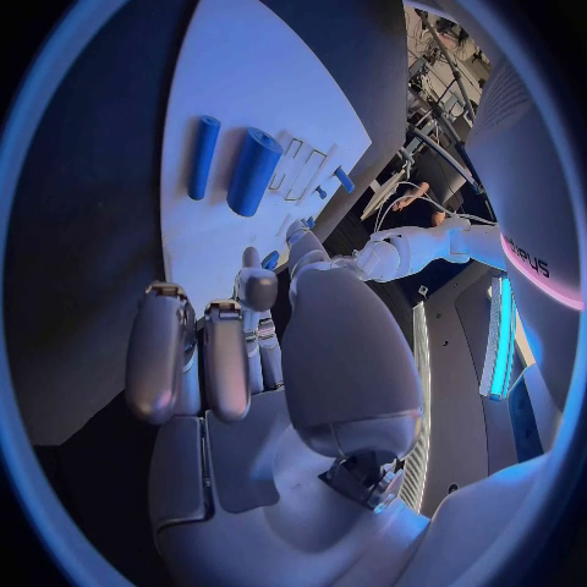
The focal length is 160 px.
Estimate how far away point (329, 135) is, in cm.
18.5
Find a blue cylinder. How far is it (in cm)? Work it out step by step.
Location: (259, 155)
Endpoints: (240, 214), (267, 133)
Size in pixels = sqrt((267 - 240)^2 + (214 - 133)^2) = 85 px
Physical size: about 6.4 cm
Distance from the camera = focal length * physical size / size in pixels = 160 * 6.4 / 85 = 12.0 cm
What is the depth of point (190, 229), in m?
0.15
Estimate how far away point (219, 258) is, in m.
0.23
